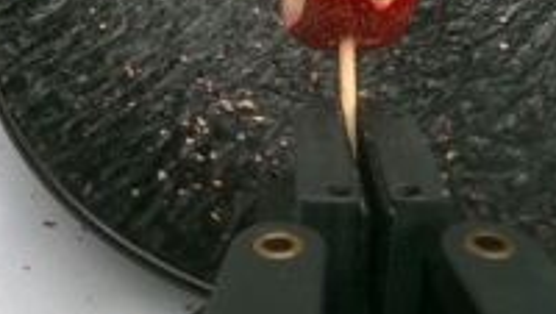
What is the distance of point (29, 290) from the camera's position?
0.482ft

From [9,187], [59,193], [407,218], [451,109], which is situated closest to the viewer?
[407,218]

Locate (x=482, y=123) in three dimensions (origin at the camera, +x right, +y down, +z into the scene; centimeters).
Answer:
(6.4, -1.1, 18.7)

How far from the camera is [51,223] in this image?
0.156 m

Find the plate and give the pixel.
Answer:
[115, 59]

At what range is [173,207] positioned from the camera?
5.71 inches

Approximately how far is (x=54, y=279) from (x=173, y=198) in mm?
35

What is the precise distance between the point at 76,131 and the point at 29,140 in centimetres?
1.2

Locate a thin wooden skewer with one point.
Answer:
(346, 84)

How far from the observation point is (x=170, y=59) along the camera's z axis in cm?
17.7

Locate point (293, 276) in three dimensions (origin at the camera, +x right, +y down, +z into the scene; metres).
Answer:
(0.002, 0.012, 0.063)

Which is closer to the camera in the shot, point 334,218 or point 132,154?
point 334,218

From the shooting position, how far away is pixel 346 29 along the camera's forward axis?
9.2 centimetres

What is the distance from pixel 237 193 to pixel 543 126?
0.100 metres

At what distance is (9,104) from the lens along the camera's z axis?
0.145m

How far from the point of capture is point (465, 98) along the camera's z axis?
0.192 m

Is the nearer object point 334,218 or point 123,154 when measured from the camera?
point 334,218

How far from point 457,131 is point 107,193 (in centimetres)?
10.5

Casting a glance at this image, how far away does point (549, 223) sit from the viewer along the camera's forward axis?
0.532 ft
